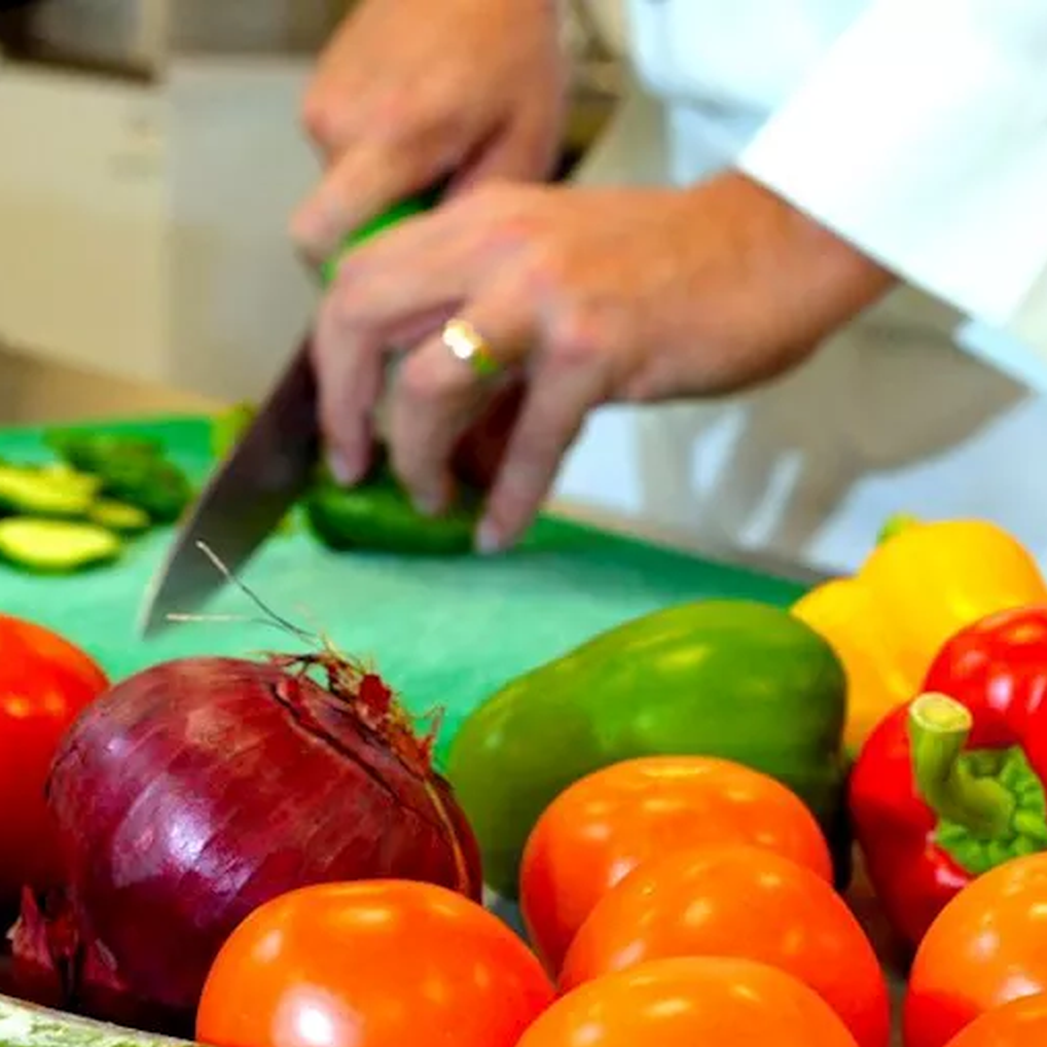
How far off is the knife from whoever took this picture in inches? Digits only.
43.6

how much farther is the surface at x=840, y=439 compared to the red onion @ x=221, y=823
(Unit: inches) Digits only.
25.9

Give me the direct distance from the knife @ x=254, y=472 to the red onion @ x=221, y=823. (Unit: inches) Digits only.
17.6

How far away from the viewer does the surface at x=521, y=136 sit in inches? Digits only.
49.0

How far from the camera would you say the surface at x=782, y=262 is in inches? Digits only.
42.3

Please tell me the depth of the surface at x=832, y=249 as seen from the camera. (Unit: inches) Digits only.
42.6

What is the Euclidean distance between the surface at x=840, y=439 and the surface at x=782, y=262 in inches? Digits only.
10.2

